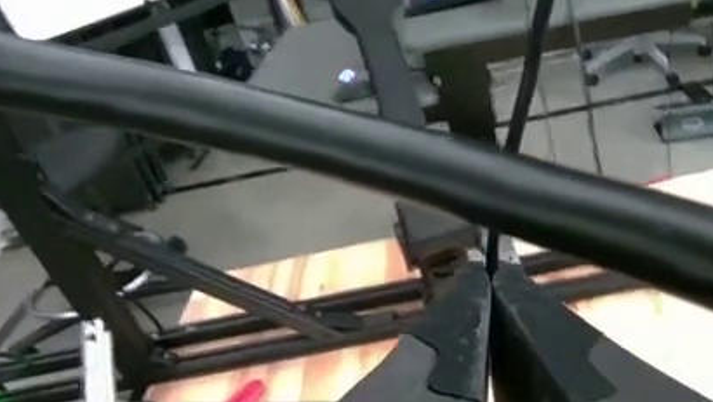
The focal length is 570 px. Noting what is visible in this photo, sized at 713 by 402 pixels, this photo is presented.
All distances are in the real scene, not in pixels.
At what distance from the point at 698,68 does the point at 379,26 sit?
8.782 ft

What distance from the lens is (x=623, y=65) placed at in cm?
285.8

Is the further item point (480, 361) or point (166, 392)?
point (166, 392)

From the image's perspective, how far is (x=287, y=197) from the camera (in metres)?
2.634

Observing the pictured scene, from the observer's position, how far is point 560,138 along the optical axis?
2.413 m

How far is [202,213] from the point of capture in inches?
107.18

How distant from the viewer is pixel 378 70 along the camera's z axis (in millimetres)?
524

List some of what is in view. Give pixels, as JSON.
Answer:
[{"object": "thick black robot cable", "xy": [390, 136]}, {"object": "cord", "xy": [489, 253]}]

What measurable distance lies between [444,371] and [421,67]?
0.786 meters

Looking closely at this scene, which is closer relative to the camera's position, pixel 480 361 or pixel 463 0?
pixel 480 361

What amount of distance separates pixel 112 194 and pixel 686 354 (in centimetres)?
276.2

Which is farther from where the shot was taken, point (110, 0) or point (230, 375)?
point (110, 0)

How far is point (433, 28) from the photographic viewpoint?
2.705 feet

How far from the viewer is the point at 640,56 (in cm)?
281.7

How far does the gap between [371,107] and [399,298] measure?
1.030 feet

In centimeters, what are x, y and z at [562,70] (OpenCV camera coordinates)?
(115.3, -73.1, 300.1)

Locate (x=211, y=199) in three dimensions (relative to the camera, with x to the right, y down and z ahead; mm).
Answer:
(-682, -10, 2823)

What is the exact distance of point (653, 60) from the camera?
2.725 m
